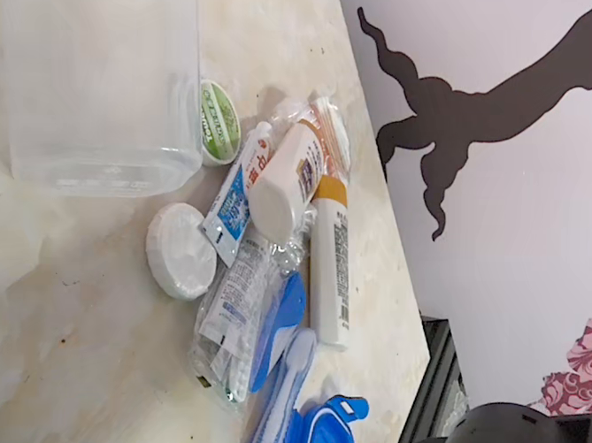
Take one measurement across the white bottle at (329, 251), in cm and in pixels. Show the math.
True size ≈ 11.9 cm
Endpoints: (329, 176), (329, 345)
Apparent size = 345 - 176 = 169 px
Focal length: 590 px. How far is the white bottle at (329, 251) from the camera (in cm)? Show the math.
Depth = focal length × true size / apparent size = 590 × 11.9 / 169 = 41.5 cm
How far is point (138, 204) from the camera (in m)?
0.292
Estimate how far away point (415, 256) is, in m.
0.743
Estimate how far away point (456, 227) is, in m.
0.708
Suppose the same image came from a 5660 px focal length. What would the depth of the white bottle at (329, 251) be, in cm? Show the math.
Depth = focal length × true size / apparent size = 5660 × 11.9 / 169 = 398.5 cm
